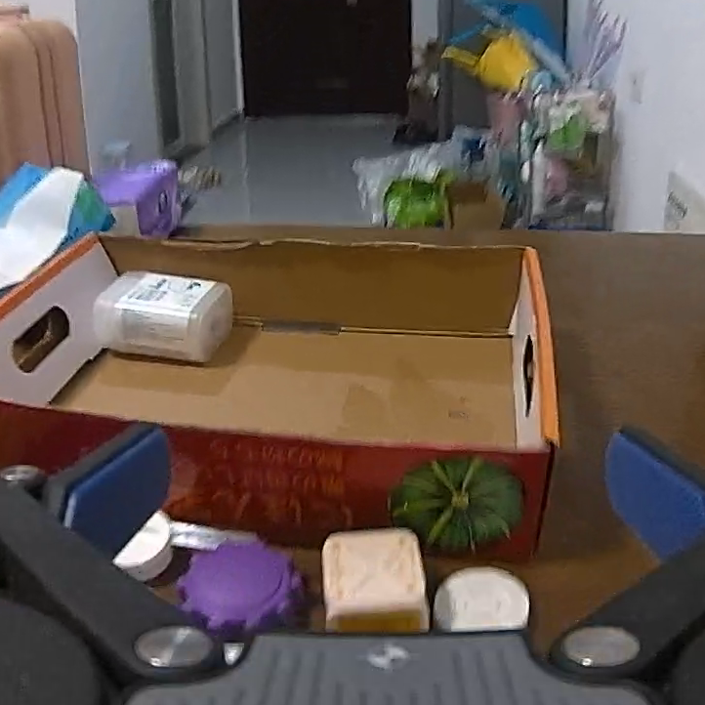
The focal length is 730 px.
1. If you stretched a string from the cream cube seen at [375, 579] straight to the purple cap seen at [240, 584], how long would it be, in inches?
In the real scene, the cream cube seen at [375, 579] and the purple cap seen at [240, 584] are separated by 2.4 inches, point to point.
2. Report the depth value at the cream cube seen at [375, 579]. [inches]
Along the camera's viewing axis, the cream cube seen at [375, 579] is 10.6 inches out.
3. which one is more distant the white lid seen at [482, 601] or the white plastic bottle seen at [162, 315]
Between the white plastic bottle seen at [162, 315] and the white lid seen at [482, 601], the one that lies farther from the camera is the white plastic bottle.
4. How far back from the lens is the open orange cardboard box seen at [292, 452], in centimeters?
Measured from the camera, the open orange cardboard box seen at [292, 452] is 30.1 centimeters away.
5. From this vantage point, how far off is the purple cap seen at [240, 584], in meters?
The camera is separated from the purple cap seen at [240, 584] by 0.283 meters.
